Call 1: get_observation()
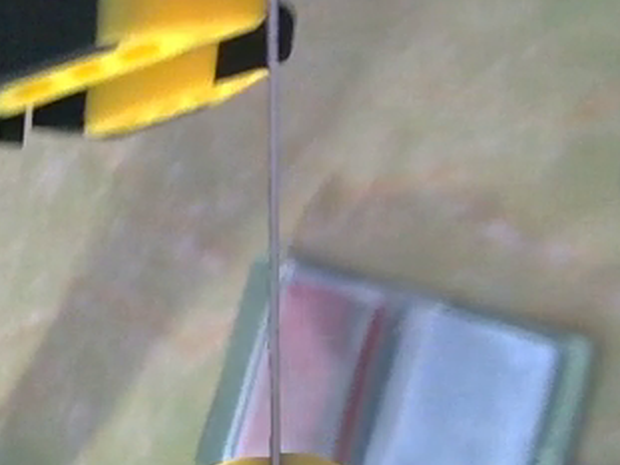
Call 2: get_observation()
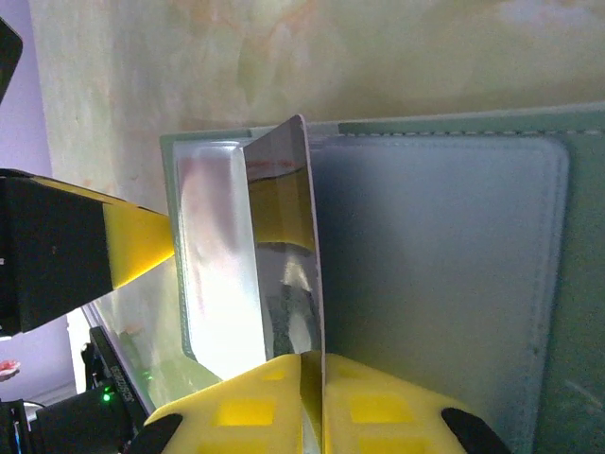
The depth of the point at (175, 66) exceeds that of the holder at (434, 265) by 7.9 centimetres.
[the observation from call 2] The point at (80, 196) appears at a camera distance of 14.1 centimetres.
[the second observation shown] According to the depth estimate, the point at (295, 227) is 8.7 centimetres from the camera.
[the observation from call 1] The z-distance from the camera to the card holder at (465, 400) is 28.8 centimetres.
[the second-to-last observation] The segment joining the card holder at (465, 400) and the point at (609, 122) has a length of 11.3 centimetres.
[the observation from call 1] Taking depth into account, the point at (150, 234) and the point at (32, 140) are 15.8 centimetres apart.
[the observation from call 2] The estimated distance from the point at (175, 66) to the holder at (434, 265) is 13.8 centimetres.
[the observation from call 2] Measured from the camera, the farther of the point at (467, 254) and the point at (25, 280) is the point at (25, 280).
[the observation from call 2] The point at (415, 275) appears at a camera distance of 8.2 centimetres.
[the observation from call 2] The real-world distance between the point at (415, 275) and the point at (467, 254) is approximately 1.3 centimetres.
